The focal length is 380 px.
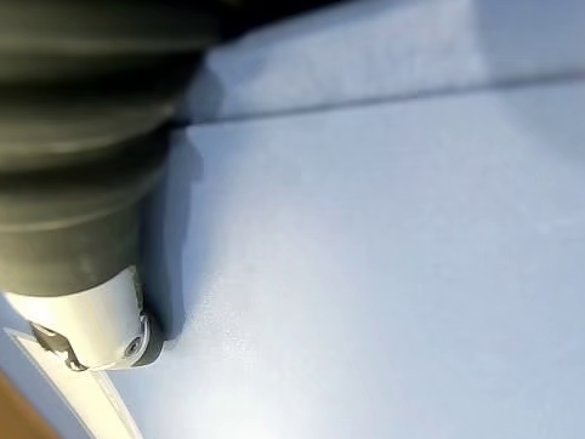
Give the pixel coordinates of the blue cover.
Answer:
(384,308)

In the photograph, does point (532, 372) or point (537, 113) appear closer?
point (537, 113)

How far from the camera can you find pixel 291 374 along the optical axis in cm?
10.5

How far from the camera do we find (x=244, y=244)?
8.2 cm

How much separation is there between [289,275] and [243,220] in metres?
0.016

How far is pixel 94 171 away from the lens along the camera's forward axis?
2.52 inches

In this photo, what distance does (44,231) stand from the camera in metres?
0.064

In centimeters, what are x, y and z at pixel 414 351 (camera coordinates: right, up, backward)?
(2.4, -2.7, -7.9)

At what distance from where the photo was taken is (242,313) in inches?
3.91

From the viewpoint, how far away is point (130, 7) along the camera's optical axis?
46mm

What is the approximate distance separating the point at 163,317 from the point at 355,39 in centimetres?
10.0

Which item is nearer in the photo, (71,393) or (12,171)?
(12,171)

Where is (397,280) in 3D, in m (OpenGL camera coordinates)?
(0.018, -0.011, -0.070)

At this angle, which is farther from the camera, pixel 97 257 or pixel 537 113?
pixel 97 257

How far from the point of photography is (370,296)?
75 mm

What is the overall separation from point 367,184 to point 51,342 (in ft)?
0.325

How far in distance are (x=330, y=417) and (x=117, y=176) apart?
8.8 centimetres

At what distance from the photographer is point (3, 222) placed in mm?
60
